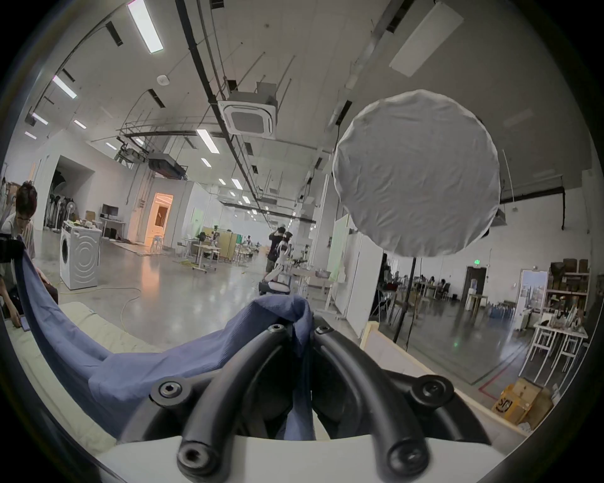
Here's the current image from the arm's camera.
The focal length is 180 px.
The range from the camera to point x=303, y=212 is 7.66 meters.
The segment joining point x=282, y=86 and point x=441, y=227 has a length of 5.14 meters.
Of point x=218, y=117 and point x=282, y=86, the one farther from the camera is point x=282, y=86.
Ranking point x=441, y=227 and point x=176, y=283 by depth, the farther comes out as point x=176, y=283.
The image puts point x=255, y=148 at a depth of 6.74 meters.
